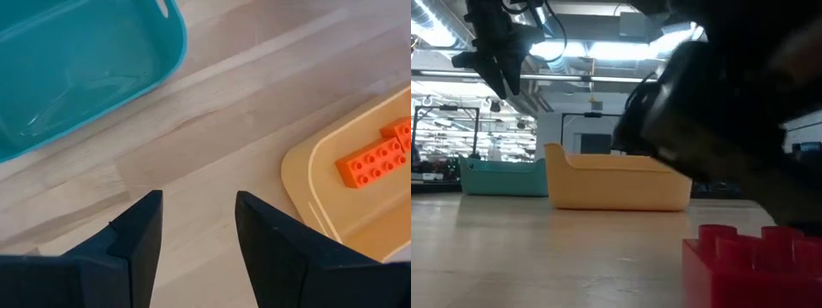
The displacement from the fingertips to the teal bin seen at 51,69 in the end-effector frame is 0.137 meters left, 0.043 meters up and 0.203 meters forward.
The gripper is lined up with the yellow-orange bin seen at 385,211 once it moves 0.234 meters right and 0.111 meters down.
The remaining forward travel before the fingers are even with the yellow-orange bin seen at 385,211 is 0.180 meters.
